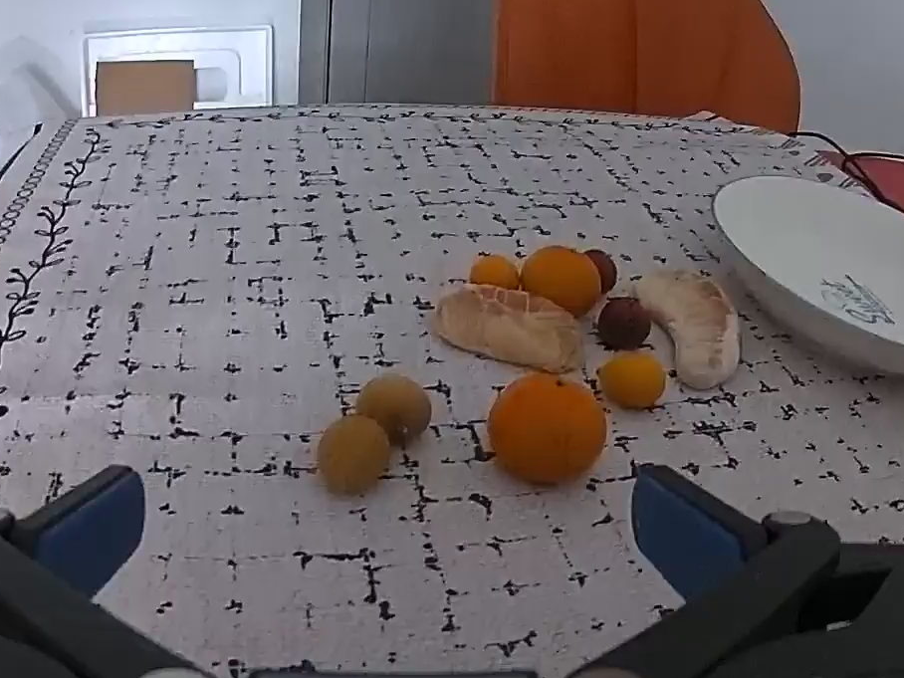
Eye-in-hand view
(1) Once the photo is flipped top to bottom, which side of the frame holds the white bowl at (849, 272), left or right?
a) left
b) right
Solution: b
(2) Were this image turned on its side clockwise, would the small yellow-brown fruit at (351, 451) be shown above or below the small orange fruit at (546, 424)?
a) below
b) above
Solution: b
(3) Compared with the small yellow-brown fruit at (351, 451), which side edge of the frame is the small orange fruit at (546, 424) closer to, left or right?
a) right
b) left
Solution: a
